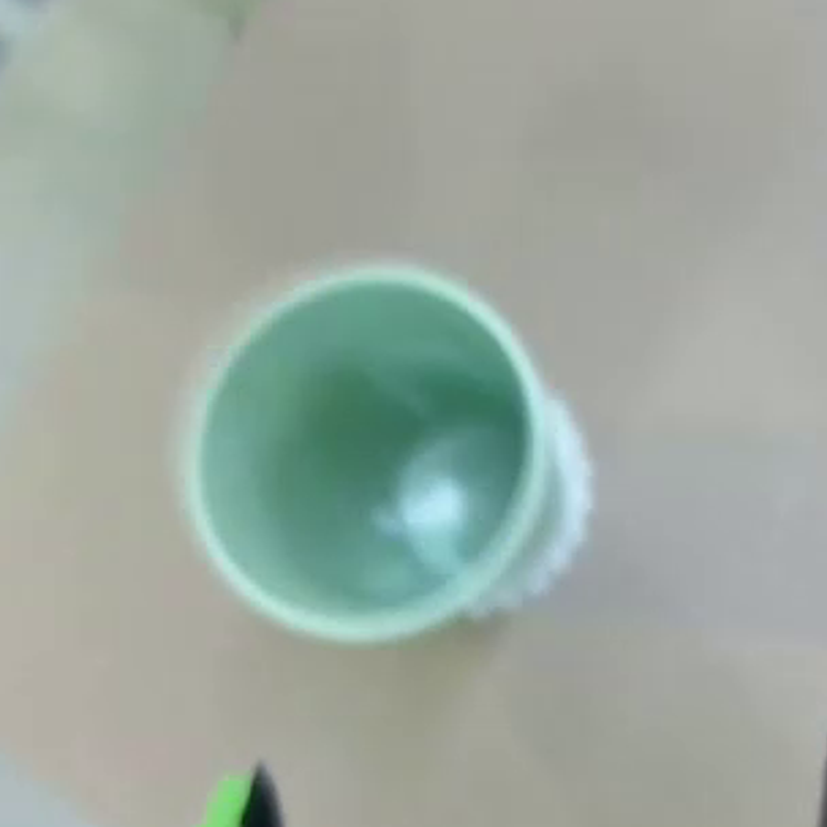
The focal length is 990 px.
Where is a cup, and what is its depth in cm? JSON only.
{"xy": [387, 466], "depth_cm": 36.7}
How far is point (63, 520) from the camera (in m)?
0.41
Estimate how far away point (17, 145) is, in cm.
142.8
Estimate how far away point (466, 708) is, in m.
0.37
